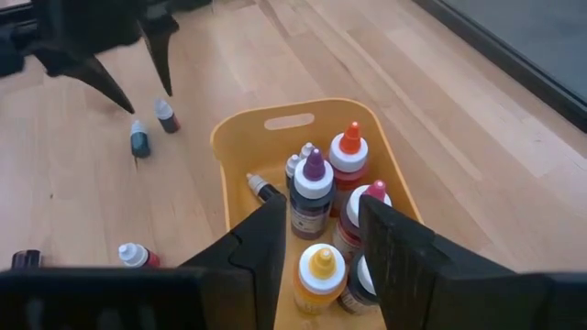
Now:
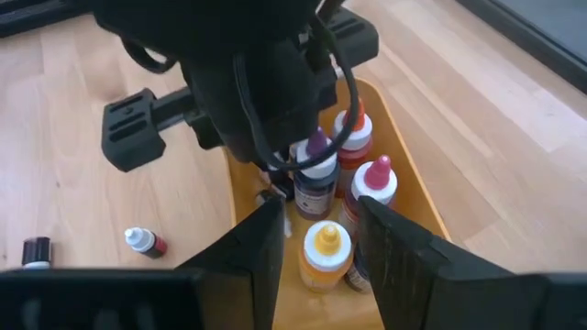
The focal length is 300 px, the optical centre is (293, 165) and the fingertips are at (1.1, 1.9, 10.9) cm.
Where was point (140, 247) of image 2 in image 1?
[133, 263]
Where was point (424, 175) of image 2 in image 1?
[416, 198]
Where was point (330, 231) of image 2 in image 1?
[325, 254]
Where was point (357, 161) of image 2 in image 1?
[352, 183]
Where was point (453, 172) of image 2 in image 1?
[445, 194]
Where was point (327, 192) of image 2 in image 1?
[323, 212]
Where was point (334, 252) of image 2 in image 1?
[328, 275]
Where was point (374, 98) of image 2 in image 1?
[370, 122]
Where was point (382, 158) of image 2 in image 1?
[377, 183]
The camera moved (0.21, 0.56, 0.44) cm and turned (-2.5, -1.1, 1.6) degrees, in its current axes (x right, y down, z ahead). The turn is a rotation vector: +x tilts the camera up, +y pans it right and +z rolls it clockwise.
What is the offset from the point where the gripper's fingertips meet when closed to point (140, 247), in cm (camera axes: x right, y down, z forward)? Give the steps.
Match in image 1: (133, 263)
Lens distortion: small
With the camera's turn undone = (133, 263) rotated by (2.5, 1.1, -1.6) degrees = (145, 252)
Shift in x = 145 − 140 = 5 px, too small to triangulate
Depth ≈ 24.0 cm
Right of the camera ≈ -12.4 cm
Down from the camera ≈ 6.6 cm
Offset = (right, down, depth) − fingertips = (-12.4, 6.6, 24.0) − (1.1, 1.9, 10.9) = (-13.5, 4.7, 13.1) cm
If I closed now, would that point be between the fingertips? no
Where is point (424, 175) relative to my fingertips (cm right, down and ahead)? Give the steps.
Match in image 1: (416, 198)
Lens distortion: small
With the camera's turn undone = (416, 198) rotated by (2.5, 1.1, -1.6) degrees = (423, 181)
Shift in y = 181 − 175 = 6 px, too small to triangulate
Depth ≈ 29.8 cm
Right of the camera = (x − centre x) × depth / focal length = (424 − 293) × 29.8 / 300 = 13.0 cm
Down from the camera = (y − centre y) × depth / focal length = (175 − 165) × 29.8 / 300 = 1.0 cm
Offset = (right, down, depth) − fingertips = (13.0, 1.0, 29.8) − (1.1, 1.9, 10.9) = (11.9, -0.9, 18.9) cm
If I closed now, would that point be between the fingertips? no
